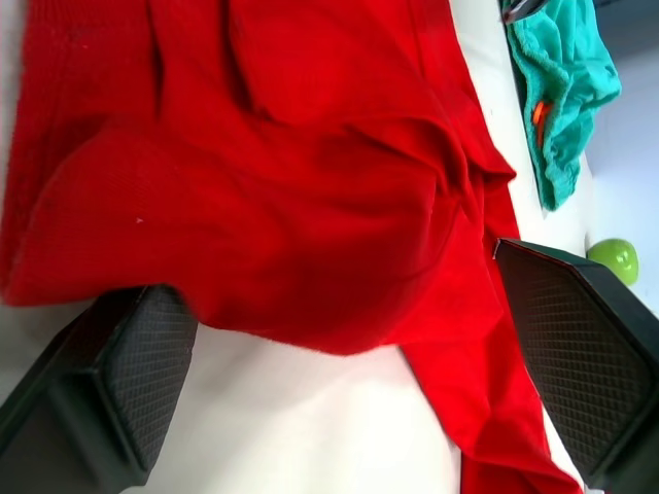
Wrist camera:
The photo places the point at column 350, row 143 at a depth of 12.6 cm.
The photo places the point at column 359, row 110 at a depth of 12.8 cm.
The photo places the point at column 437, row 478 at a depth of 17.3 cm.
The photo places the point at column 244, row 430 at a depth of 9.9 cm.
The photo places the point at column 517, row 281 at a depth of 8.9 cm.
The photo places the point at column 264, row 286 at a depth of 9.1 cm.
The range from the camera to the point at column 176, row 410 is 8.6 cm.
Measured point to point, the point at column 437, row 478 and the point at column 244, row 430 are 11.5 cm apart.
